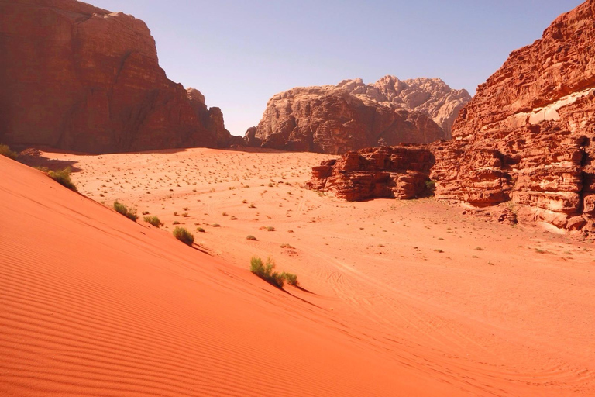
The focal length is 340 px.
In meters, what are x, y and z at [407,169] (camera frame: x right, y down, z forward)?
(10.25, -2.72, 32.22)

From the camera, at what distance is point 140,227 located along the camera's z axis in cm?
1093

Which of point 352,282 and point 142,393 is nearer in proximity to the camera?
point 142,393

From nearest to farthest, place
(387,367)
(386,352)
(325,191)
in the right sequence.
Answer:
1. (387,367)
2. (386,352)
3. (325,191)

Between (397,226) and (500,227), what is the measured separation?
601 cm

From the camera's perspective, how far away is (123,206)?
13.6 m

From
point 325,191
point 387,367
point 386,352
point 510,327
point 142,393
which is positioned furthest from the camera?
point 325,191

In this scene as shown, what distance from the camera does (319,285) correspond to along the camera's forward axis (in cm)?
1106

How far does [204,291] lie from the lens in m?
5.39

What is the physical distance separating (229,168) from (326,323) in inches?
1520

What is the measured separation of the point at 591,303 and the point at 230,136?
5750 centimetres

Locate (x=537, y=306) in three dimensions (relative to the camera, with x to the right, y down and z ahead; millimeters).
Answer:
(7450, 3358, 10711)

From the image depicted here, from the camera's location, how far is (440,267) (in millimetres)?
14531

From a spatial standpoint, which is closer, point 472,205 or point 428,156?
point 472,205

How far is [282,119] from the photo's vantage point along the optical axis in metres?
62.8

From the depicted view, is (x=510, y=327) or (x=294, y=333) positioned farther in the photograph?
(x=510, y=327)

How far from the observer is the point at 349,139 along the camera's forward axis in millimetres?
58094

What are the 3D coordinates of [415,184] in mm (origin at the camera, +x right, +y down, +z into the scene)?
(10030, -1151, 29266)

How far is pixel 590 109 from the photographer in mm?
22078

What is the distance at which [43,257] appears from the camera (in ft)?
12.6

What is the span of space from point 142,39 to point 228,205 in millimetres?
43124

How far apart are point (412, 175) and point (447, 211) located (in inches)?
230

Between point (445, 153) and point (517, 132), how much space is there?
6.14m
